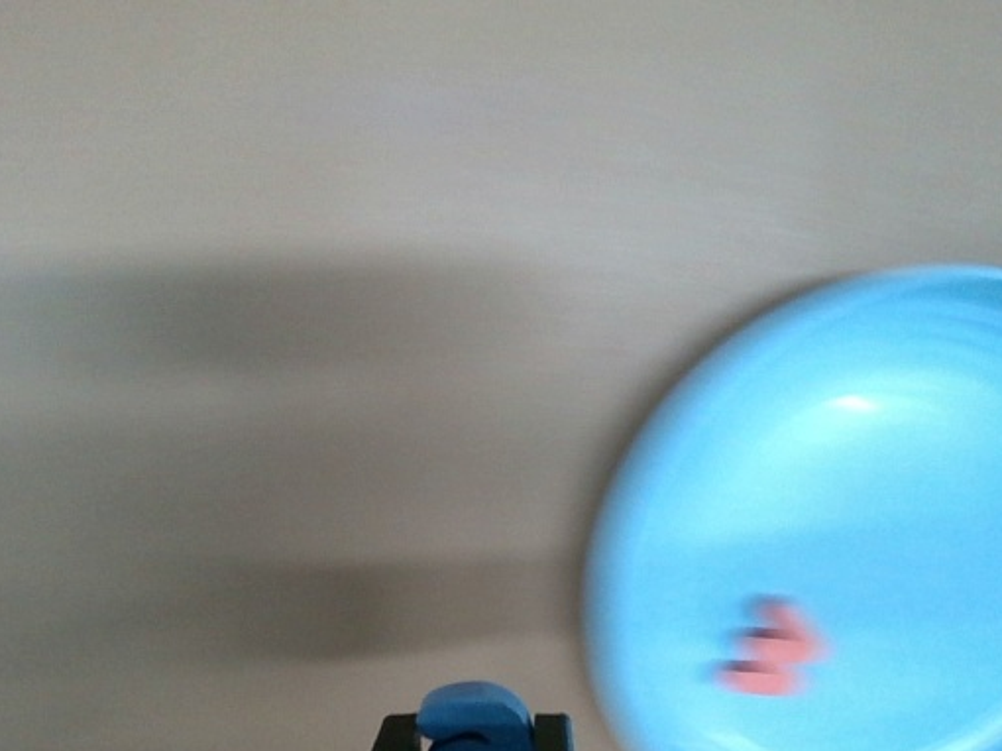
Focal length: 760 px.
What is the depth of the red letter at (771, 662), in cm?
25.6
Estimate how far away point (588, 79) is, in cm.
21.5
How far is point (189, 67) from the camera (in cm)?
20.6
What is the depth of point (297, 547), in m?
0.241
